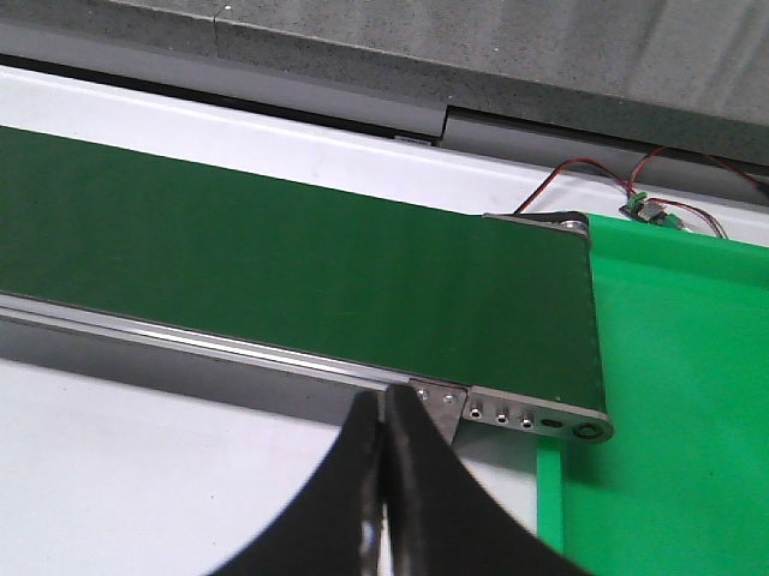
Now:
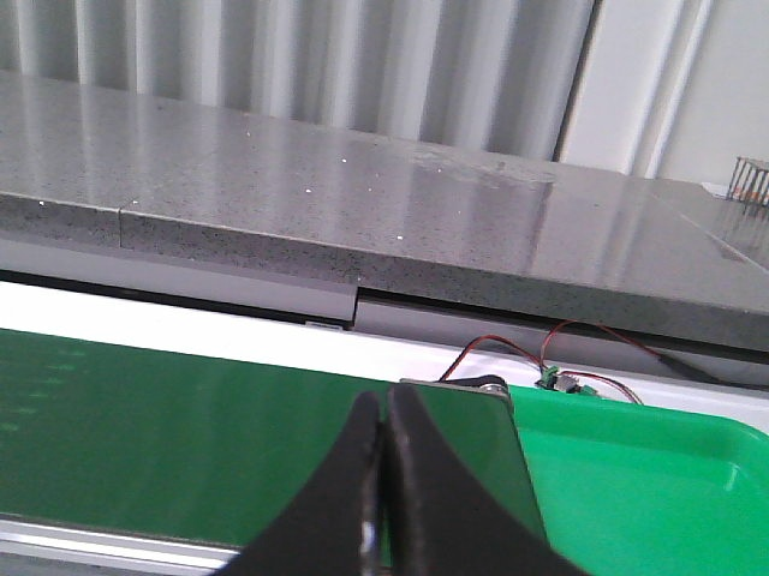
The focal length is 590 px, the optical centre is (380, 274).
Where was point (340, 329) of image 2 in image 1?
[428, 145]
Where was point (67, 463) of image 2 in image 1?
[204, 280]
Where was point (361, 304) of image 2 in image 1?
[450, 120]
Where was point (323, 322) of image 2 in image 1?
[412, 137]
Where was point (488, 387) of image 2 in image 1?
[569, 223]
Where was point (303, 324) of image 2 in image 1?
[392, 139]
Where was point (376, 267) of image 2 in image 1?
[469, 84]
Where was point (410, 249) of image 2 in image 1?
[506, 63]
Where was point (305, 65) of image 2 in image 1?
out of view
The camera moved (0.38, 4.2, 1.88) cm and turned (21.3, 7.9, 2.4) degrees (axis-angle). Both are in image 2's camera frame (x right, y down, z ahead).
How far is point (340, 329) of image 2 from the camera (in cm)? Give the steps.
Same point in image 1: (428, 145)
Lens distortion: small
With the camera's turn undone = (428, 145) rotated by (-21.3, -7.9, -2.4) degrees = (345, 367)
Disparity in y = 367 - 329 = 38 px
Pixels from centre = 367 - 274 = 93 px
Depth = (focal length * move down - pixels from centre * move ahead) / disparity = (590 * 4.2 - 93 * 1.88) / 38 = (2478 - 174.84) / 38 = 2303.16 / 38 = 60.6 cm
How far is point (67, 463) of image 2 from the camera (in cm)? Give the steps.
Same point in image 1: (204, 280)
Lens distortion: small
With the camera's turn undone = (204, 280) rotated by (-21.3, -7.9, -2.4) degrees = (96, 529)
Disparity in y = 529 - 463 = 66 px
Pixels from centre = 529 - 274 = 255 px
Depth = (focal length * move down - pixels from centre * move ahead) / disparity = (590 * 4.2 - 255 * 1.88) / 66 = (2478 - 479.4) / 66 = 1998.6 / 66 = 30.3 cm
